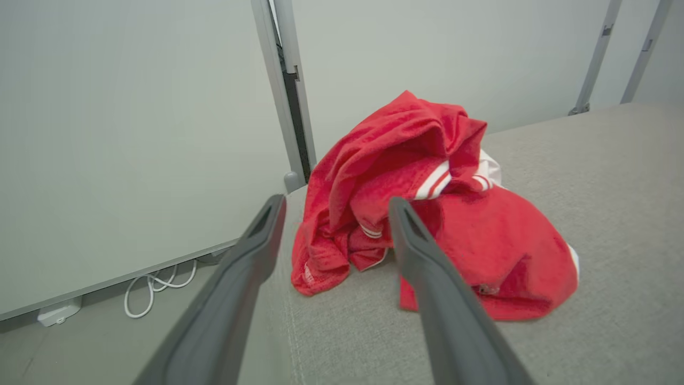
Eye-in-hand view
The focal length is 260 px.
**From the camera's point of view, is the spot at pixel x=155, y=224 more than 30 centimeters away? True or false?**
True

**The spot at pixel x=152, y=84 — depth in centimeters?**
50.0 centimeters.

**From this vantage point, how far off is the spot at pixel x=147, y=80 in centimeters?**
Depth: 49.4 centimeters.

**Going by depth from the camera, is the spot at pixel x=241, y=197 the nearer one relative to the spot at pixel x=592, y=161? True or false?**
False

